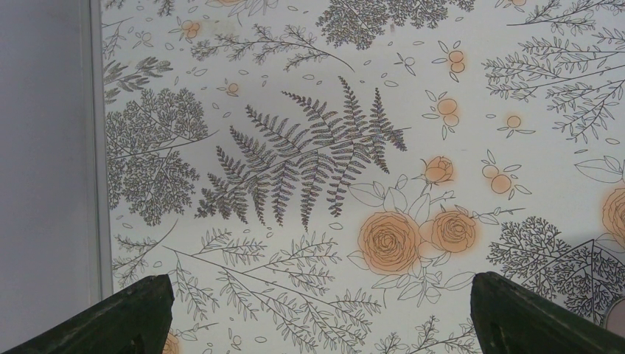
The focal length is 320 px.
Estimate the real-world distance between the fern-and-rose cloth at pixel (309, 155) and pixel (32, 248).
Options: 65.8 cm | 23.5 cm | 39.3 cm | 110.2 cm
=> 23.5 cm
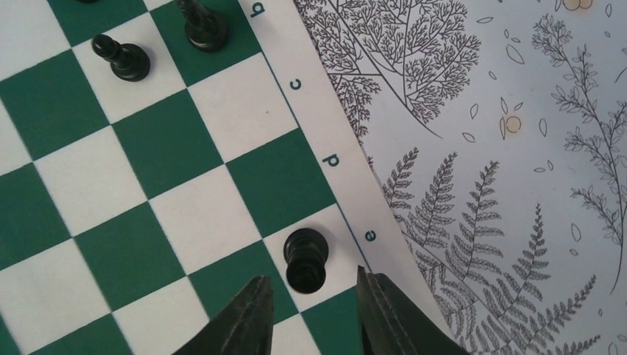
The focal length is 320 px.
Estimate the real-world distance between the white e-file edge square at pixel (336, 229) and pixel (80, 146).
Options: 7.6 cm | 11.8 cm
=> 11.8 cm
